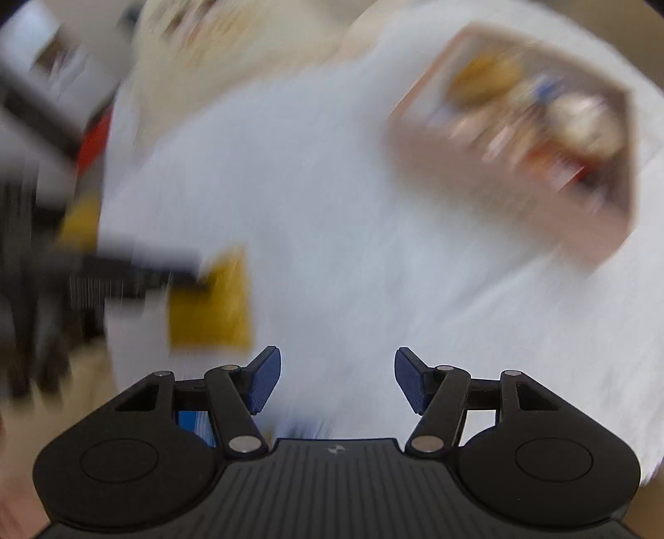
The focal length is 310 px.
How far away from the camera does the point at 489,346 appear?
171 mm

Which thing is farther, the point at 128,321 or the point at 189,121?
the point at 189,121

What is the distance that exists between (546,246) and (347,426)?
0.181m

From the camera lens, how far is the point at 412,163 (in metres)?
0.227

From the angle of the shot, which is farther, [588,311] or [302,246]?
[302,246]

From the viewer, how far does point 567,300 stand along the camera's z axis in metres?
0.163

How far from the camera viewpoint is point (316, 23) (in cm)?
29.2

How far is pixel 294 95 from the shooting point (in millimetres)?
297

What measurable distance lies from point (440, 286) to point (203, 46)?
1.457 feet

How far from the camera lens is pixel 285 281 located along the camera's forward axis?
22.3 centimetres

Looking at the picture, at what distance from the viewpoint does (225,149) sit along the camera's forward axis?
295 millimetres

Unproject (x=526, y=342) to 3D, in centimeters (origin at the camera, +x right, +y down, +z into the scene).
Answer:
(11.8, 3.7, 16.5)

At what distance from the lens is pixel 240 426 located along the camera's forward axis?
0.061 m

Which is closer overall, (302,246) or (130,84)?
(302,246)

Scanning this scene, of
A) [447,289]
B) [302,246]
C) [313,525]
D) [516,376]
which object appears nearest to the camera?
[313,525]

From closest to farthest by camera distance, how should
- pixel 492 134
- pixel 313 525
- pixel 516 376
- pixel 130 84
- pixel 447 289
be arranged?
1. pixel 313 525
2. pixel 516 376
3. pixel 492 134
4. pixel 447 289
5. pixel 130 84

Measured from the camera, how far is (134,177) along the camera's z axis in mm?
345

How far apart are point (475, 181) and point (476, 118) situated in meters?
0.057

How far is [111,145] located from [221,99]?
0.305 metres

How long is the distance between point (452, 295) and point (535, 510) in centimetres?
16.3

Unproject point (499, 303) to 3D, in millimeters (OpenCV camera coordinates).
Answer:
(103, 13, 178)

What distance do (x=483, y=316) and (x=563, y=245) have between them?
83 mm

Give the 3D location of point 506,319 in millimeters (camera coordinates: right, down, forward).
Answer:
(106, 23, 173)
